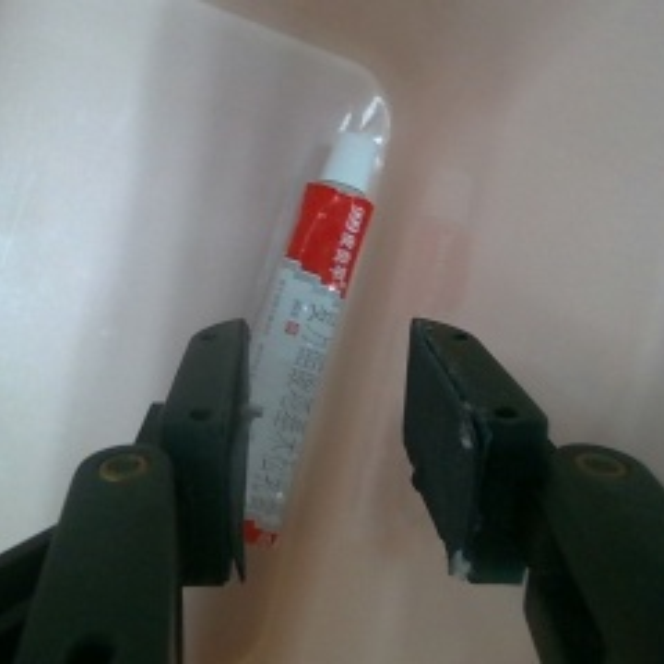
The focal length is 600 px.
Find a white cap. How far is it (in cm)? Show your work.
Position in the image: (349, 167)
Edge pixels: (331, 153), (373, 167)
Size in the image = √((373 - 331)² + (167 - 153)²) = 44 px
True size ≈ 1.3 cm
Depth = focal length × true size / size in the image = 600 × 1.3 / 44 = 17.7 cm
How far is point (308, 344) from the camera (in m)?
0.178
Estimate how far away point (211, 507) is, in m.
0.076
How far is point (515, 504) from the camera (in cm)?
7.4
